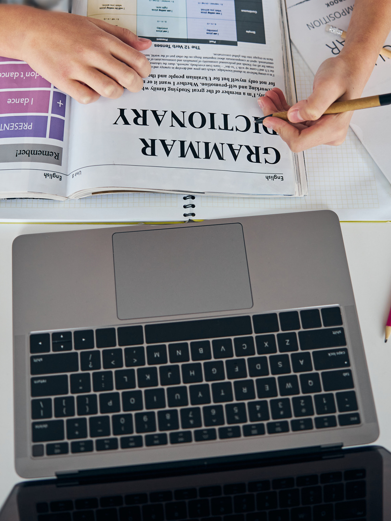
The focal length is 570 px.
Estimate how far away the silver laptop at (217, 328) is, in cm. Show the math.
Opposite edges: (14, 344), (362, 344)
Physical span ≈ 30.4 cm
Span in pixels = 362 - 14 = 348 px
Depth = focal length · physical span / span in pixels = 570 · 30.4 / 348 = 49.8 cm
